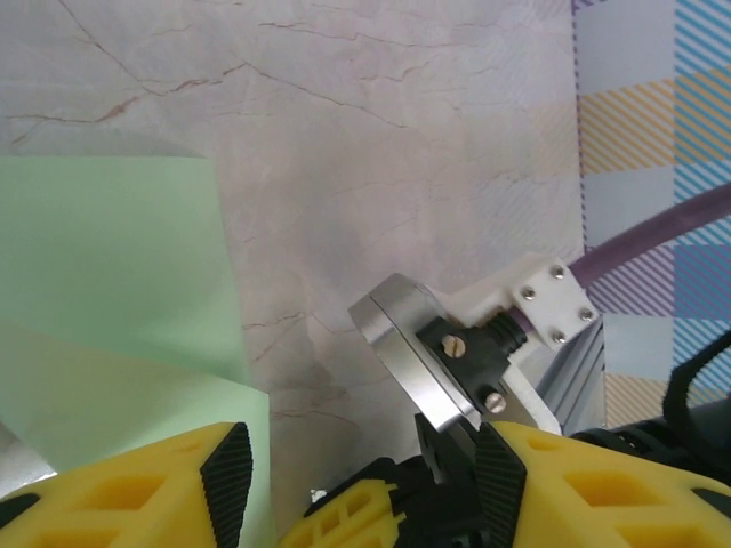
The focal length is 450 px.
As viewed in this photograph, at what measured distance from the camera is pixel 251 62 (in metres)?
0.14

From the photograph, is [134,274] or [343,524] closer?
[134,274]

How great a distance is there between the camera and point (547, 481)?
65mm

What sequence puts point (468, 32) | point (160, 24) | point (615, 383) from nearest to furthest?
1. point (160, 24)
2. point (468, 32)
3. point (615, 383)

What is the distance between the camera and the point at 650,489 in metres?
0.06

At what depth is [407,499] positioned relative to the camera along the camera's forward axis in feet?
0.47

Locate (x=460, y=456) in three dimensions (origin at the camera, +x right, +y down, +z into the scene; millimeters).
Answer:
(34, 61, 150)

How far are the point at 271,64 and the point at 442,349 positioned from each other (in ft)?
0.35

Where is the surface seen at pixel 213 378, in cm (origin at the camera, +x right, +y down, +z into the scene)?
(-4.4, 3.1, 13.5)

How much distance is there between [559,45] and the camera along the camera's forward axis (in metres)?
0.39

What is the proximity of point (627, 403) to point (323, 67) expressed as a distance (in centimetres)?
59.6

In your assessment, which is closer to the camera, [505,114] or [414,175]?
[414,175]

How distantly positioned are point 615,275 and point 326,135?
483 mm

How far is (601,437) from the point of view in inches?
6.02

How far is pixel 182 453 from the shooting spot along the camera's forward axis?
7.5 cm

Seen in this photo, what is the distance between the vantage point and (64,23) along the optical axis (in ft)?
0.34

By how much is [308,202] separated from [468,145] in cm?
13.8
